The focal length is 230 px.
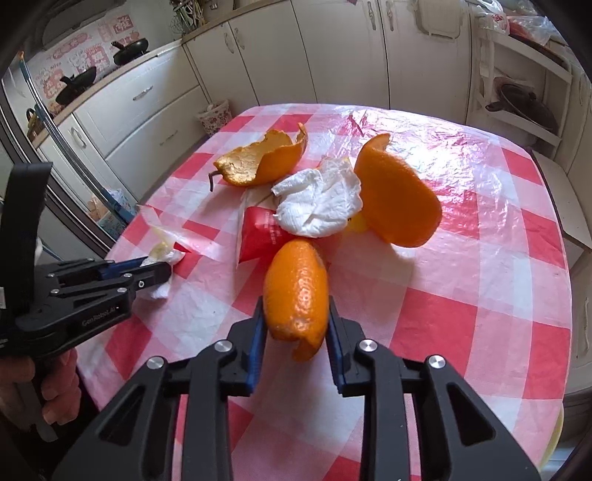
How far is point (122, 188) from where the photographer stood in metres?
0.90

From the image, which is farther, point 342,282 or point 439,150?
point 439,150

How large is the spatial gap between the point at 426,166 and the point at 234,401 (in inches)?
10.02

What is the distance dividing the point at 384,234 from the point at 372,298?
43mm

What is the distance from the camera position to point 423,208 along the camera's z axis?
0.393 ft

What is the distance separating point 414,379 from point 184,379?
3.24 inches

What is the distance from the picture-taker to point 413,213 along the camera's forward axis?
0.12m

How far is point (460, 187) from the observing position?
165 millimetres

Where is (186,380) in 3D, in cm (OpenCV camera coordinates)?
(-3.9, 4.7, 6.4)

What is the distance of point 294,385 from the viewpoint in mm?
115

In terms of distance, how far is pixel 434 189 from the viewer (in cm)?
17.1

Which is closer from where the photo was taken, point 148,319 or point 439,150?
point 148,319

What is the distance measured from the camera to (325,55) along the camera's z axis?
2.411 ft

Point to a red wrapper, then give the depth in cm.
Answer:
[259, 233], 15.8 cm

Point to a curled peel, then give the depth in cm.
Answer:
(399, 200), 12.6 cm

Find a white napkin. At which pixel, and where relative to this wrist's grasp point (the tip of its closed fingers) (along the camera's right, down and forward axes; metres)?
(320,204), offset (0.015, -0.066, 0.023)

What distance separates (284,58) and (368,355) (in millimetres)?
1209

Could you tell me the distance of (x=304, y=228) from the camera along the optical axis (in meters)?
0.14

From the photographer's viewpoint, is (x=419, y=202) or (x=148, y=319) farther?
(x=148, y=319)

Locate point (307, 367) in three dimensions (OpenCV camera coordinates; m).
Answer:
(0.007, 0.070, 0.120)
